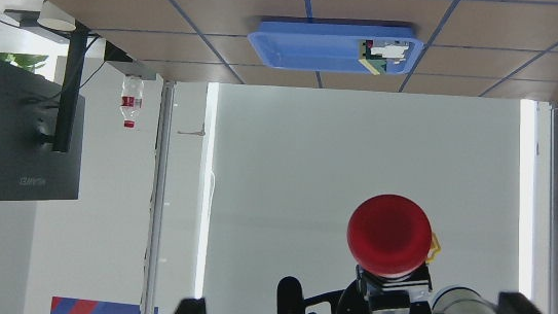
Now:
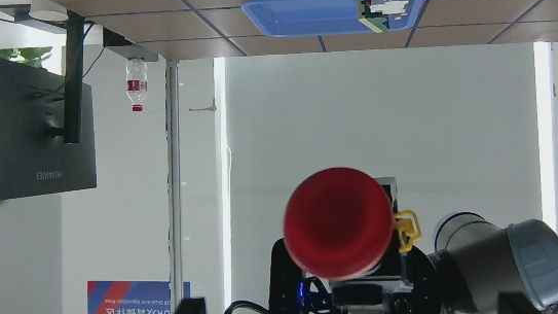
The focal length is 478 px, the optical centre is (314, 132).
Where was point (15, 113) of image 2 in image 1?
[8, 116]
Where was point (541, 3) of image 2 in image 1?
[532, 63]
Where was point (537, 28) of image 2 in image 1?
[527, 86]
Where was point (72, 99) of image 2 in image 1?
[66, 108]
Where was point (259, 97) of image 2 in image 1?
[249, 126]
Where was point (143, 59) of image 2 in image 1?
[141, 77]
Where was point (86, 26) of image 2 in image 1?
[90, 38]
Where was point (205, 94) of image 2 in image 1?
[195, 118]
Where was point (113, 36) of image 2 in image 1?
[115, 51]
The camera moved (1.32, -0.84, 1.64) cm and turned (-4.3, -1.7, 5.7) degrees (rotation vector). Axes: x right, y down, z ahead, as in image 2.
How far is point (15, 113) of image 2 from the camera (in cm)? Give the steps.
Same point in image 1: (8, 116)
Lens distortion: small
Corrected for the turn = (8, 116) rotated by (4.3, 1.7, -5.7) degrees = (25, 110)
Disparity in x = 25 − 15 = 10 px
Pixels from centre = 25 − 314 = -289 px
Depth = (focal length × move right − pixels from centre × move ahead) / disparity = (478 × 1.32 − (-289) × 1.64) / 10 = (630.96 − (-473.96)) / 10 = 1104.92 / 10 = 110.5 cm
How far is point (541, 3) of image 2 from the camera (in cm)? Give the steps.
Same point in image 1: (532, 63)
Lens distortion: small
Corrected for the turn = (532, 63) rotated by (4.3, 1.7, -5.7) degrees = (543, 2)
Disparity in x = 543 − 541 = 2 px, too small to triangulate
Depth by eye ≈ 102.7 cm
